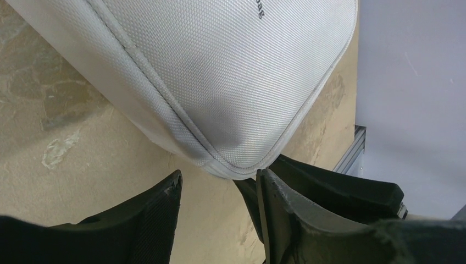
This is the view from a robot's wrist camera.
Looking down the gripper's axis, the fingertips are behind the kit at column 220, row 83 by 1.5 inches.
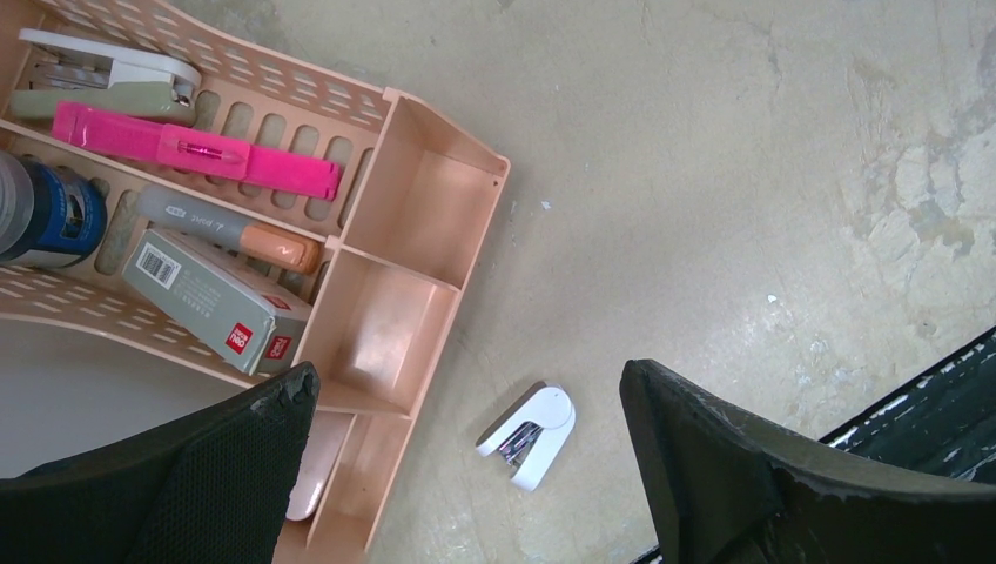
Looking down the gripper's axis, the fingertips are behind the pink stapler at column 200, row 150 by 7.2 inches.
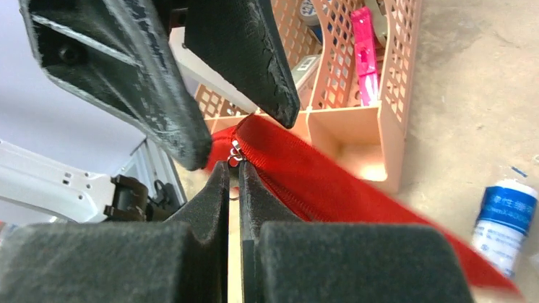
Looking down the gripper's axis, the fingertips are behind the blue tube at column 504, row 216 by 1.0 inches.
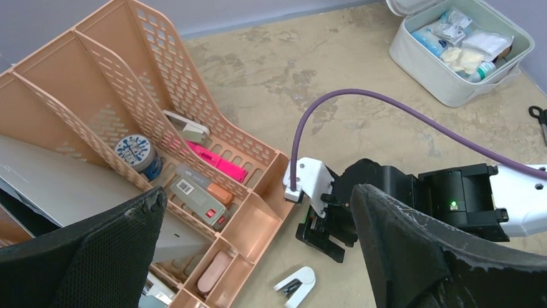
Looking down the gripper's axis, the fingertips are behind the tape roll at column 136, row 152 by 9.5 inches.
